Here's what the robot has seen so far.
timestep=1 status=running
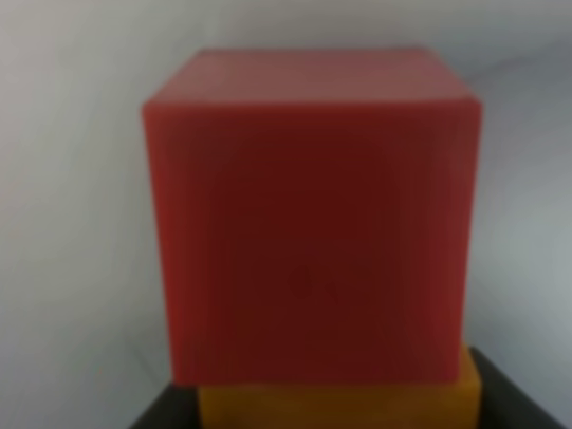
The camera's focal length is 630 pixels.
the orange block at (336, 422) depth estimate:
98 millimetres.
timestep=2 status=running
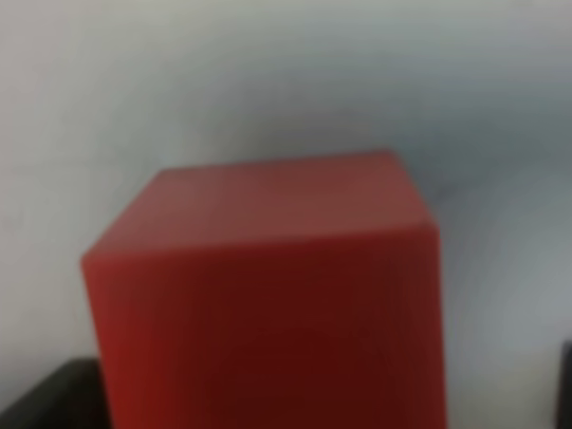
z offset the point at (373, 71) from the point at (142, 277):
32 millimetres.
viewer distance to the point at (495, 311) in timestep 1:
132 millimetres.
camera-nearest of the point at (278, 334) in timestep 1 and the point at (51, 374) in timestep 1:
The point at (278, 334) in timestep 1.
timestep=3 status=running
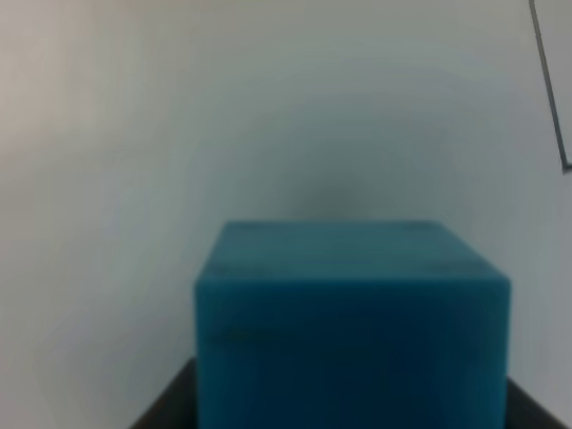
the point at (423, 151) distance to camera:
244 millimetres.
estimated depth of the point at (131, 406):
233 millimetres.
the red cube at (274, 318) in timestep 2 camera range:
74 millimetres.
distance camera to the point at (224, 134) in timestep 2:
107 millimetres.
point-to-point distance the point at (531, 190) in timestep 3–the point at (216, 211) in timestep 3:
126 millimetres.
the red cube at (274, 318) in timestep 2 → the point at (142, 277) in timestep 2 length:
16 millimetres.
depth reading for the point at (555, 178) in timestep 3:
257 millimetres.
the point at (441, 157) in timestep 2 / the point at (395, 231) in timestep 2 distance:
42 millimetres.
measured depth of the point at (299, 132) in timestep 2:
107 millimetres.
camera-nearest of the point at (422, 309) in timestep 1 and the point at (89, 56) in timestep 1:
The point at (422, 309) in timestep 1.
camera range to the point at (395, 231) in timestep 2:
71 millimetres.
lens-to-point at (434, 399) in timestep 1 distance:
97 millimetres.
